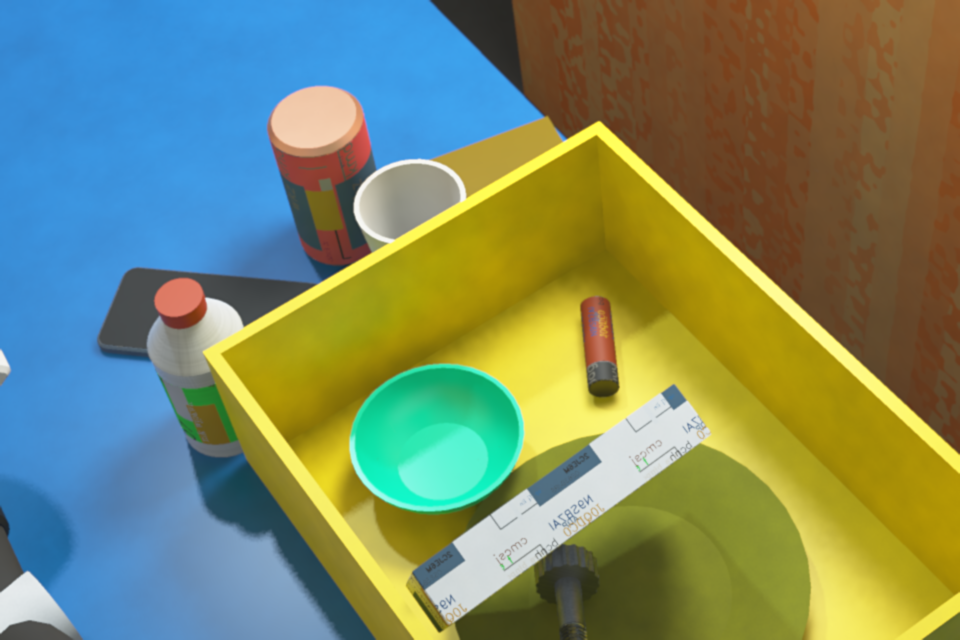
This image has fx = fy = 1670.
Of the two, the box near (555, 508) and the battery near (599, 347), which is closest to the camera? The box is closer.
Of the two, the can near (323, 169) and the spot at (695, 420), which is closest to the camera? The spot at (695, 420) is closer.
Of the two, the spot at (665, 241) and the spot at (708, 14), which is closest to the camera? The spot at (665, 241) is closer.
What's the camera depth reading for the bowl near (437, 438)? Roughly is fine. About 1094 millimeters from the camera.
depth of the spot at (446, 473)
Roughly is fine. It's 1076 millimeters away.
